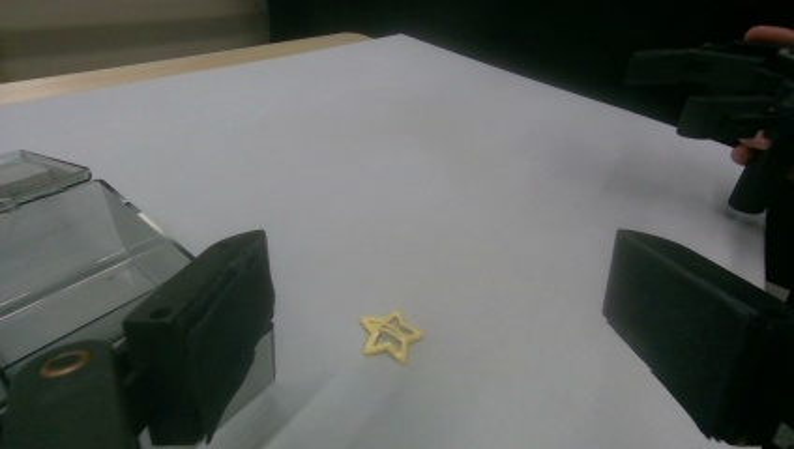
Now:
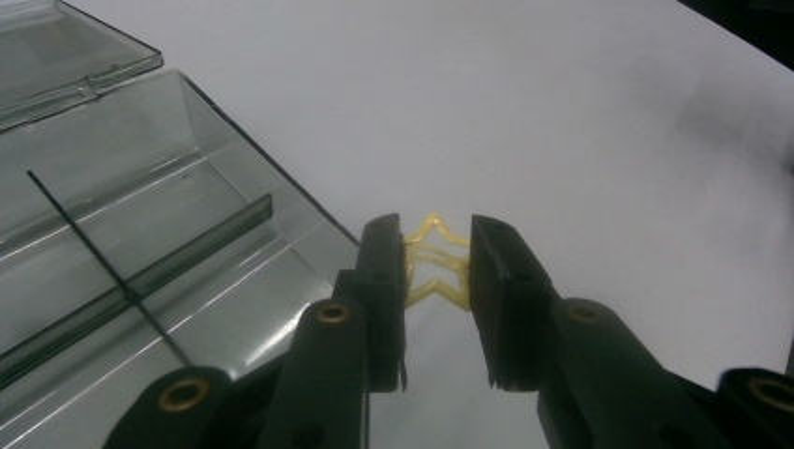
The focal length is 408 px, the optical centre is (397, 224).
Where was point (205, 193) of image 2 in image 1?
[126, 290]
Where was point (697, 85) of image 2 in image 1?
[618, 155]
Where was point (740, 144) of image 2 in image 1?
[669, 197]
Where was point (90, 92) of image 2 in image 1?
[11, 202]
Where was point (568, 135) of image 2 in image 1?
[495, 207]
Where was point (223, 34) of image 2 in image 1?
[169, 162]
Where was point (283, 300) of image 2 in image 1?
hidden
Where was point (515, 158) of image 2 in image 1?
[443, 230]
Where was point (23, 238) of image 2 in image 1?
out of view
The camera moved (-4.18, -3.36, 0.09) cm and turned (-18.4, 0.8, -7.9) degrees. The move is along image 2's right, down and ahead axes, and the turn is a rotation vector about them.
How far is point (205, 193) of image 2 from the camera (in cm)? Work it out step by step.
Same point in image 1: (126, 290)
Lens distortion: small
Corrected for the turn = (126, 290) rotated by (18.4, -0.8, 7.9) degrees = (116, 119)
Disparity in x = 116 − 205 = -89 px
Pixels from centre = 116 − 397 = -281 px
Depth = (focal length × move right − pixels from centre × move ahead) / disparity = (408 × (-4.18) − (-281) × 0.09) / (-89) = (-1705.44 − (-25.29)) / (-89) = -1680.15 / (-89) = 18.9 cm
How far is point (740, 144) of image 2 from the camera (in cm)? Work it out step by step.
Same point in image 1: (669, 197)
Lens distortion: small
Corrected for the turn = (669, 197) rotated by (18.4, -0.8, 7.9) degrees = (687, 100)
Disparity in x = 687 − 740 = -53 px
Pixels from centre = 687 − 397 = 290 px
Depth = (focal length × move right − pixels from centre × move ahead) / disparity = (408 × (-4.18) − 290 × 0.09) / (-53) = (-1705.44 − 26.1) / (-53) = -1731.54 / (-53) = 32.7 cm
